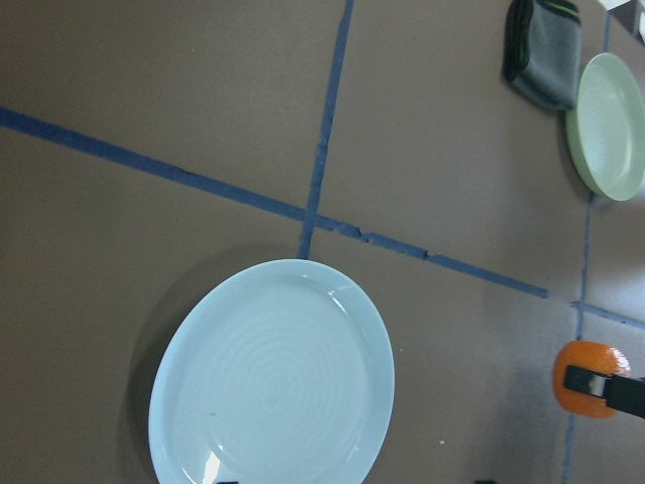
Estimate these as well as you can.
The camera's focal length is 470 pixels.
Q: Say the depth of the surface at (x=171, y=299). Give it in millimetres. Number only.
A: 300
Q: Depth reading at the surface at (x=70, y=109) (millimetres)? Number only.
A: 273
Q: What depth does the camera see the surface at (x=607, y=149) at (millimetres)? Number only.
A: 614
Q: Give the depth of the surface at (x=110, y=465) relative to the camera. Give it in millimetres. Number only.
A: 276
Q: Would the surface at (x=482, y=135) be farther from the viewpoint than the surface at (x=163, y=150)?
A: Yes.
